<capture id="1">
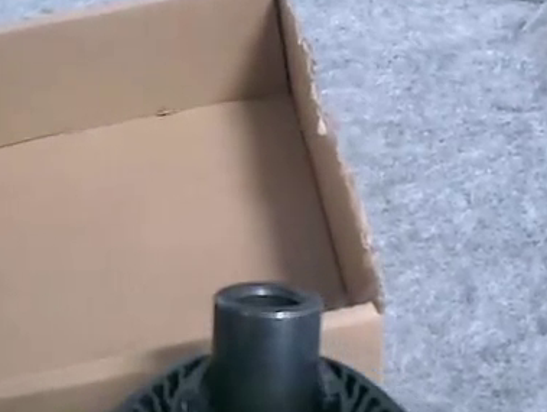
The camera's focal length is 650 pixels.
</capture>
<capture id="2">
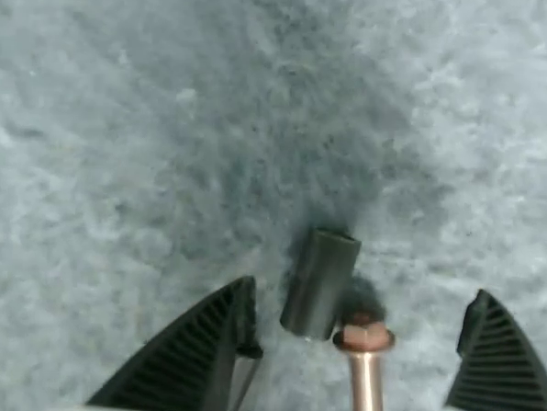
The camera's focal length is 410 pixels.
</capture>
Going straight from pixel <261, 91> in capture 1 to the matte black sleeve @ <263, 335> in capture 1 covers 18 centimeters.
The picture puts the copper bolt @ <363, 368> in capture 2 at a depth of 14 centimeters.
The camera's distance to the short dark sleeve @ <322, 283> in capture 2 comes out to 13 centimeters.
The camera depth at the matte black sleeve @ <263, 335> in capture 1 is 11 centimeters.
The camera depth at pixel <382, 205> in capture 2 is 14 centimeters.
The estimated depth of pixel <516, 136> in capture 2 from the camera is 14 centimeters.
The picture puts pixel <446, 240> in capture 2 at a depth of 14 centimeters.
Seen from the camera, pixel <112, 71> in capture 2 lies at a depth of 15 centimeters.
